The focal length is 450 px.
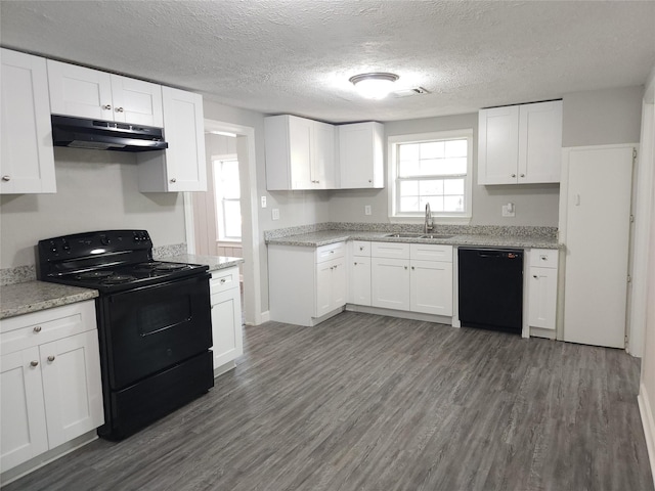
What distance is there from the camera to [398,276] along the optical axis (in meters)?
4.86

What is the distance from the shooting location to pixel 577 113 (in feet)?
12.9

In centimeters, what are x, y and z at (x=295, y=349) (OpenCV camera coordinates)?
(-29, 93, 405)

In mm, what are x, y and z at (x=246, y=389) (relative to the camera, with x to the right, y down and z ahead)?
(-591, 1045, 3271)

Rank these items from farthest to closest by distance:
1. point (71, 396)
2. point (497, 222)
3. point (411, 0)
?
1. point (497, 222)
2. point (71, 396)
3. point (411, 0)

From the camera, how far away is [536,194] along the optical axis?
4.60 meters

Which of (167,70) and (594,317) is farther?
(594,317)

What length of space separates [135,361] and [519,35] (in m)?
2.86

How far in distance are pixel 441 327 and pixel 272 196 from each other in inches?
89.0

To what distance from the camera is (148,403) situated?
2740 mm

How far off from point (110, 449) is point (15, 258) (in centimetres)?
128

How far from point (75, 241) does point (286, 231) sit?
97.4 inches

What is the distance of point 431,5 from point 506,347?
3.00 m

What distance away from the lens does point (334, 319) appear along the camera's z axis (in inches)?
195

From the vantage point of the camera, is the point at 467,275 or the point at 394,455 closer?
the point at 394,455

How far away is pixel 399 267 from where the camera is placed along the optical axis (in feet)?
15.9

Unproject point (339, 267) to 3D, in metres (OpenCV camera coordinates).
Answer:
(0.13, 0.24, 5.00)

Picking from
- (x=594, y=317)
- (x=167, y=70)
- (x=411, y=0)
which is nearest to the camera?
(x=411, y=0)

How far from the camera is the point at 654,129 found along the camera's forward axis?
2.90 metres

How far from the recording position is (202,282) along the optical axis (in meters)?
3.11

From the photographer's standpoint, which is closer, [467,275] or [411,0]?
[411,0]

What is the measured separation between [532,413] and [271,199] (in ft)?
10.5

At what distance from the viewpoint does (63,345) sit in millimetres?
2379
